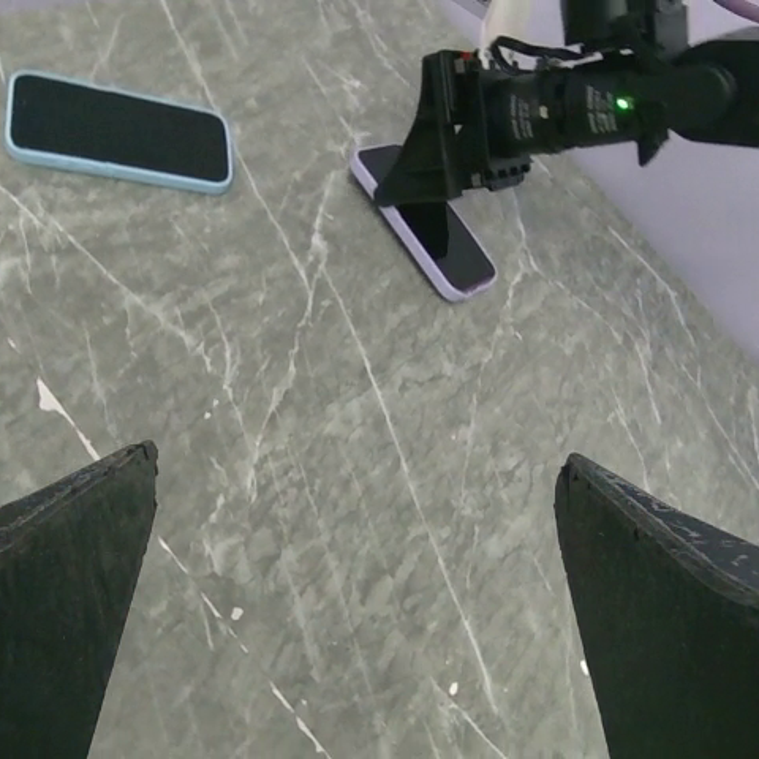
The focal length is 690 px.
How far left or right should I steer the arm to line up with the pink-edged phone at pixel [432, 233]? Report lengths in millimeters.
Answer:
My estimate is 44 mm right.
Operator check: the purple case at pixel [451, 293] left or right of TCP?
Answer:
For the purple case at pixel [451, 293], it's right.
